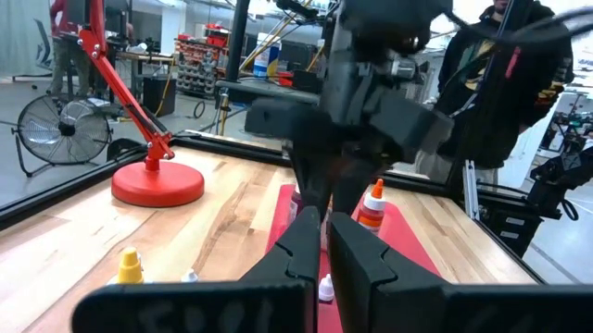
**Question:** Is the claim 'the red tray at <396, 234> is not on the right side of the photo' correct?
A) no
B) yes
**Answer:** A

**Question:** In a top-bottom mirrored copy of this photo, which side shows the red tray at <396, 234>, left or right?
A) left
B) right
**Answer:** B

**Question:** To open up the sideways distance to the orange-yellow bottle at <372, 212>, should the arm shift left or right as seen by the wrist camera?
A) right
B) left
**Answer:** B

